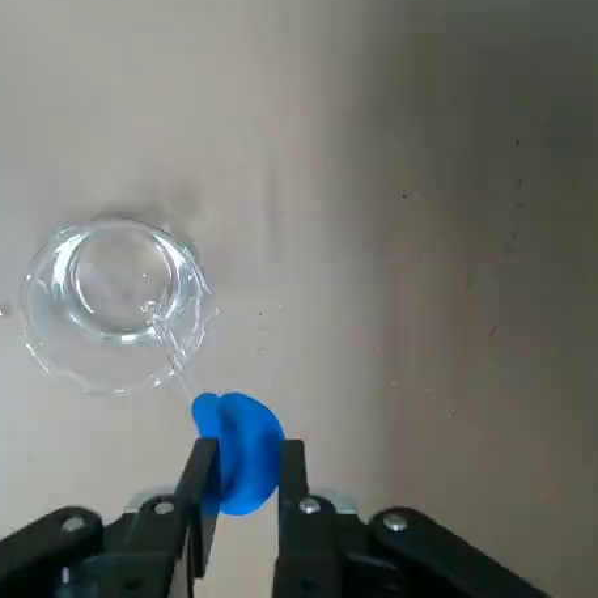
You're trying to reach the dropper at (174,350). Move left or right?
left
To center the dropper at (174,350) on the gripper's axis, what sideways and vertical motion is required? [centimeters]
left by 7.3 and down by 2.1
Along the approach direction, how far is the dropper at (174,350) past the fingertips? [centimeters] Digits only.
23.1
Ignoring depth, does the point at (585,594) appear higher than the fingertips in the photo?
no
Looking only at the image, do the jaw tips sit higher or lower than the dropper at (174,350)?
lower
